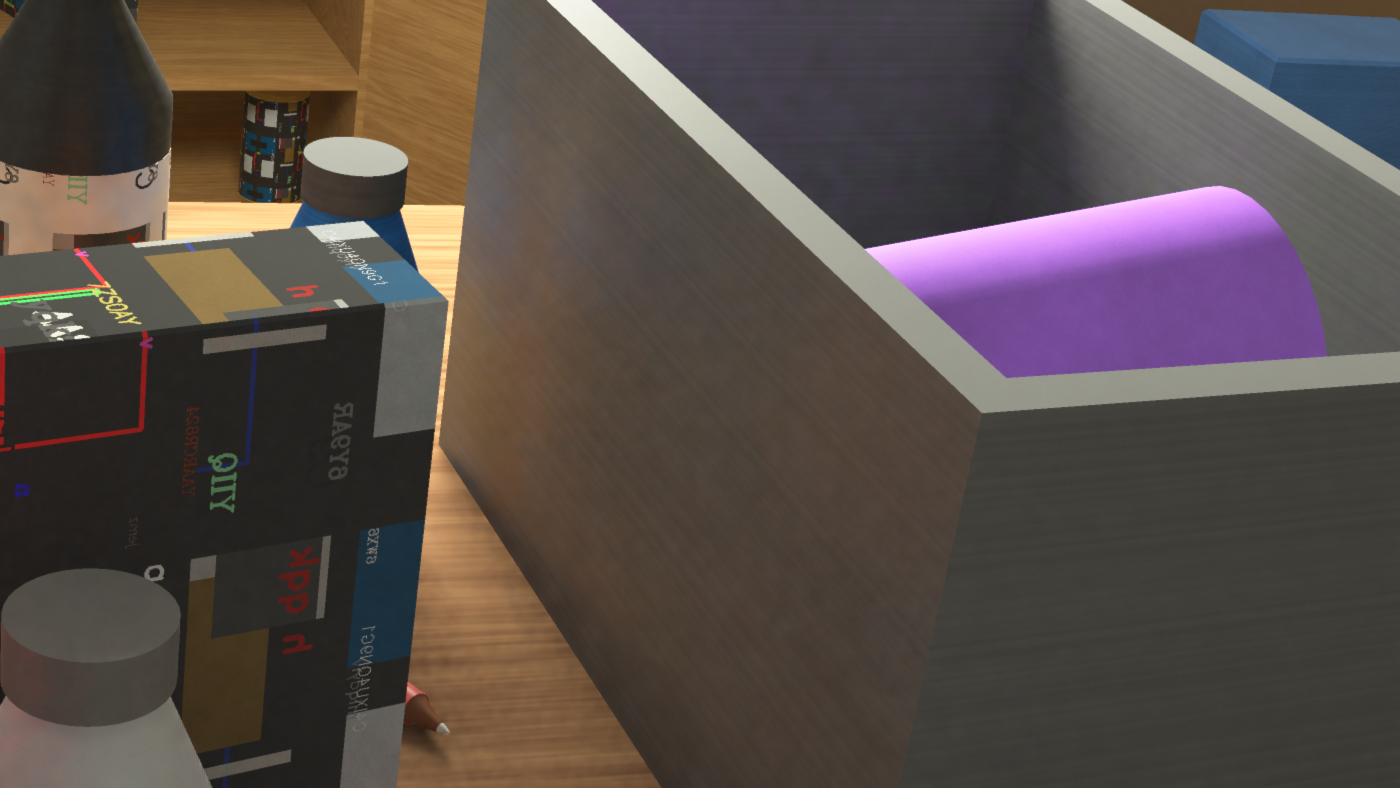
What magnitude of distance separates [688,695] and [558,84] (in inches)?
7.05

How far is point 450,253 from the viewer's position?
93.1cm

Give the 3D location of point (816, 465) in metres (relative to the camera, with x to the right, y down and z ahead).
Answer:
(0.027, 0.016, 0.544)

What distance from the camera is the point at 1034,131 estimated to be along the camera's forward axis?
79.1cm

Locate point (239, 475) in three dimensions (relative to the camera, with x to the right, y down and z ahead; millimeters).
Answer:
(-88, 16, 454)

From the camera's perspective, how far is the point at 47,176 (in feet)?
2.323

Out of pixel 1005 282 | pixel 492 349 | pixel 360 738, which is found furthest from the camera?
pixel 492 349

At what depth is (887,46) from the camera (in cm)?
77.2

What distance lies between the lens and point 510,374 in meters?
0.723

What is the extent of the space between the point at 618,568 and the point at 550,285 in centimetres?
8.9

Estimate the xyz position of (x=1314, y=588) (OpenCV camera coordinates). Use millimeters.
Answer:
(140, 44, 542)

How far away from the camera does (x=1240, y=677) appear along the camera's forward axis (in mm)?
546

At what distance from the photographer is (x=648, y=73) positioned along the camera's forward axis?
24.94 inches

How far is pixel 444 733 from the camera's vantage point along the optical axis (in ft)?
2.086

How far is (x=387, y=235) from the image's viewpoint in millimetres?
686

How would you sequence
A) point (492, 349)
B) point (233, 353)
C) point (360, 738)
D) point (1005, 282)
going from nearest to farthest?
point (233, 353), point (360, 738), point (1005, 282), point (492, 349)

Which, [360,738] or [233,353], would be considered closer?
[233,353]

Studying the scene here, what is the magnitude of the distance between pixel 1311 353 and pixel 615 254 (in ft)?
0.607

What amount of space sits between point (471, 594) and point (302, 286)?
0.874ft

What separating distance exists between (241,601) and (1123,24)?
386 mm

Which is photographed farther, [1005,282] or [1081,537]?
[1005,282]

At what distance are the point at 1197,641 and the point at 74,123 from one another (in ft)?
1.203

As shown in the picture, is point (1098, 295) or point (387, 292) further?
point (1098, 295)
